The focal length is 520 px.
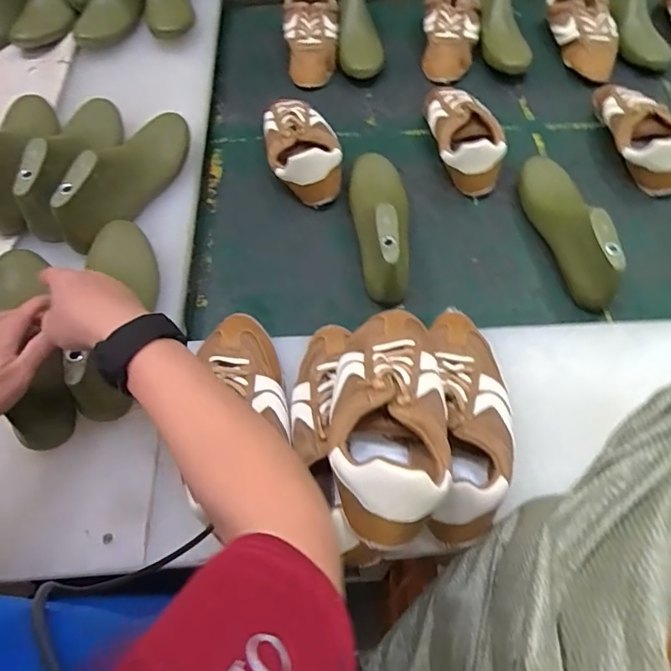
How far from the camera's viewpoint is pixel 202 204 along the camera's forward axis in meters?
0.777

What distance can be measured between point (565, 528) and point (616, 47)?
3.168 feet

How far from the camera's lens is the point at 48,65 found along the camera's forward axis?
2.839ft

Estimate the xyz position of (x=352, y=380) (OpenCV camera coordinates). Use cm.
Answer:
(1.5, 4.0, 46.3)

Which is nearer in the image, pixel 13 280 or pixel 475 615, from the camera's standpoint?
pixel 475 615

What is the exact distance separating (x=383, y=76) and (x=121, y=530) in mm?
827

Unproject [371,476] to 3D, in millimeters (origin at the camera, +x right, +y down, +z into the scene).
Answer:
(27, 105, 385)

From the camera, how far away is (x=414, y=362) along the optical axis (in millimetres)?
489

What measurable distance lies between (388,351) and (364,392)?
8.2 centimetres

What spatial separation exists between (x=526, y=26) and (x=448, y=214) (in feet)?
1.650

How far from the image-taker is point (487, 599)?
0.439 m

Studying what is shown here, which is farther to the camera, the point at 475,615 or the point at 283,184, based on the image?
the point at 283,184

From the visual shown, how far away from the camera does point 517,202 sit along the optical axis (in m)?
0.778

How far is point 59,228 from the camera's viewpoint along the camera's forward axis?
63.8 centimetres

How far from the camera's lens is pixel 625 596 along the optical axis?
0.273 m

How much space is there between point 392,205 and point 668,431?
0.436m

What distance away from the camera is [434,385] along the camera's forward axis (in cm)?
46.7

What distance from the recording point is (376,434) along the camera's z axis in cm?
45.5

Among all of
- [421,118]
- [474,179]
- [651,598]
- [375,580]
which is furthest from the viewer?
[375,580]

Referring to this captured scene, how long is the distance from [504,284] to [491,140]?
21.8 cm

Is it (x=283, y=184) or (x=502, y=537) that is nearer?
(x=502, y=537)

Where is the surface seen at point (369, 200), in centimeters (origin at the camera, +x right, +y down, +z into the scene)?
(4.7, -18.5, 71.5)

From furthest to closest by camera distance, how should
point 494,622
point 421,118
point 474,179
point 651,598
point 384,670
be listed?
1. point 421,118
2. point 474,179
3. point 384,670
4. point 494,622
5. point 651,598
